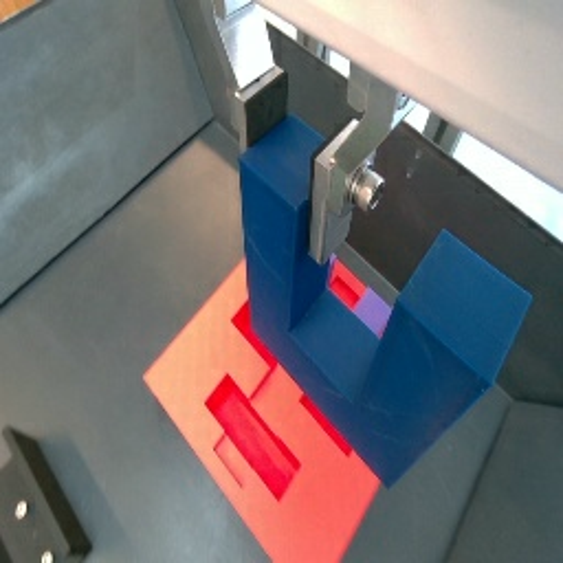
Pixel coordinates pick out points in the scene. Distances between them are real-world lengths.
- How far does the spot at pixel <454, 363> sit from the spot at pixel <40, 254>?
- 52.0 cm
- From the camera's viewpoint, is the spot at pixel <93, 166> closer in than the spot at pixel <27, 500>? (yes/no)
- No
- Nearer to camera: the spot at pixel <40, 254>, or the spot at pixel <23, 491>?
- The spot at pixel <23, 491>
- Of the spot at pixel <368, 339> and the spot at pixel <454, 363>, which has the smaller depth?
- The spot at pixel <454, 363>
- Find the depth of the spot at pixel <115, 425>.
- 39.4 cm
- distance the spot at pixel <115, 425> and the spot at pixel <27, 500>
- 9.6 cm
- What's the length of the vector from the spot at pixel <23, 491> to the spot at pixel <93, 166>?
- 31.9 cm
